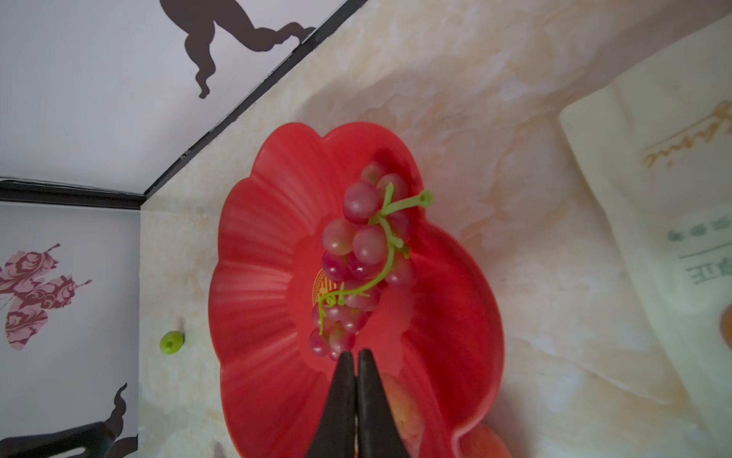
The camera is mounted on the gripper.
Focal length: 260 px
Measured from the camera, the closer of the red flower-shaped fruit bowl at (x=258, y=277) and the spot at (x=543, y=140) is the spot at (x=543, y=140).
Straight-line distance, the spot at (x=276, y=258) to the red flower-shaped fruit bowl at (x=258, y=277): 26 millimeters.
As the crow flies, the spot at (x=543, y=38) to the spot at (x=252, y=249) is 262 millimeters.
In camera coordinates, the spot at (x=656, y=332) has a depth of 104 millimeters.
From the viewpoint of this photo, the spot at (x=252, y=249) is 253 millimeters away.
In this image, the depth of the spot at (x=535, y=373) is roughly 132 millimeters.
